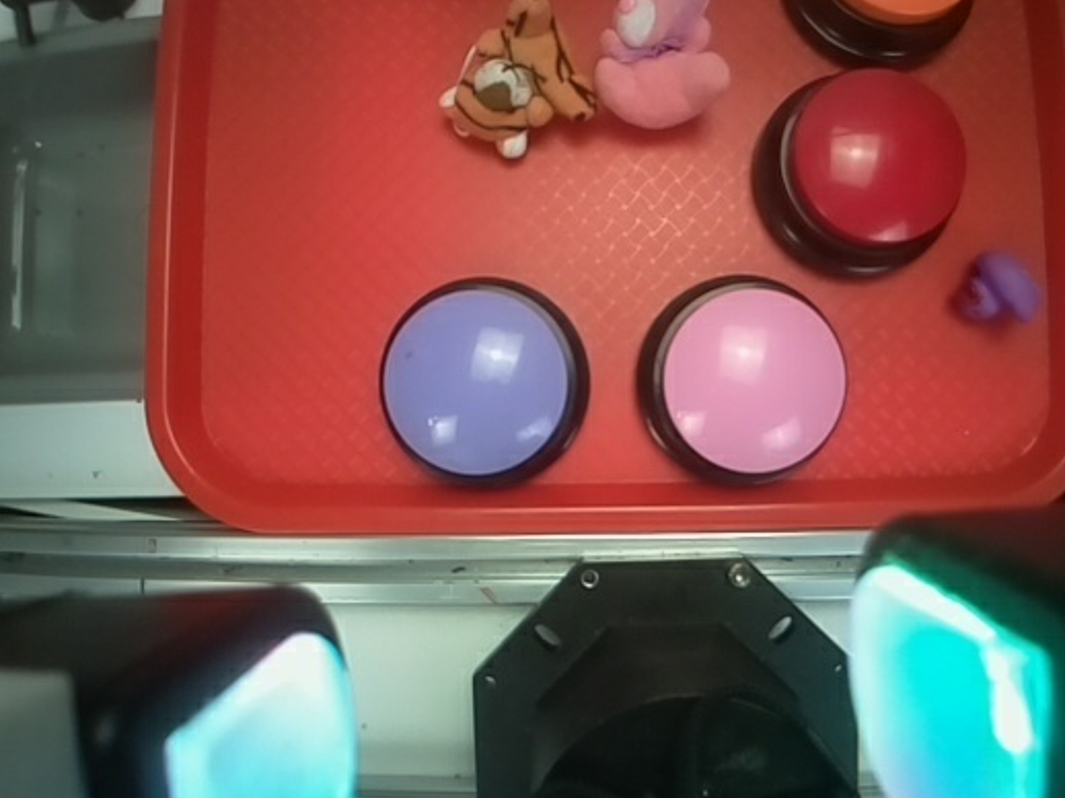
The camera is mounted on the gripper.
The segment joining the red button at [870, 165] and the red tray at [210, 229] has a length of 27.5 cm.
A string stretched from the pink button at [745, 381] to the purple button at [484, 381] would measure 9.8 cm.
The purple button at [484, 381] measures 7.8 cm across.
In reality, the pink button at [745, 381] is 7.0 cm wide.
